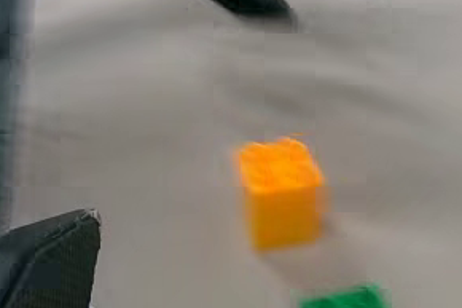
> Please tell me the depth of the yellow-orange cube at (281, 176) as seen from the camera.
A) 131 mm
B) 186 mm
C) 266 mm
C) 266 mm
> Grasp planning: width of the yellow-orange cube at (281, 176)?
A) 17 mm
B) 33 mm
C) 8 mm
D) 4 mm
B) 33 mm
